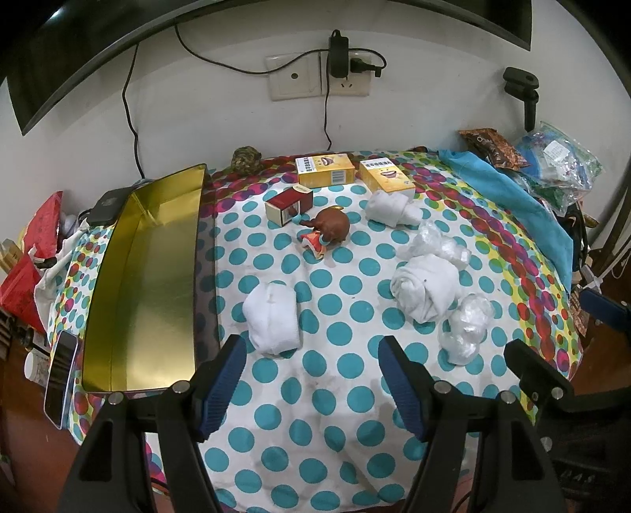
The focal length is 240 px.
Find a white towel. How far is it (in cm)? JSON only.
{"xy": [270, 314], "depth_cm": 19.5}
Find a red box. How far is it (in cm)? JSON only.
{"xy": [294, 200], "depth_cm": 29.3}
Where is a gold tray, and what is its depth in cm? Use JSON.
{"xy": [139, 328], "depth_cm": 22.9}
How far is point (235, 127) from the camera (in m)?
0.365
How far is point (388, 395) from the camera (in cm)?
18.6
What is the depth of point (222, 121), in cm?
35.1
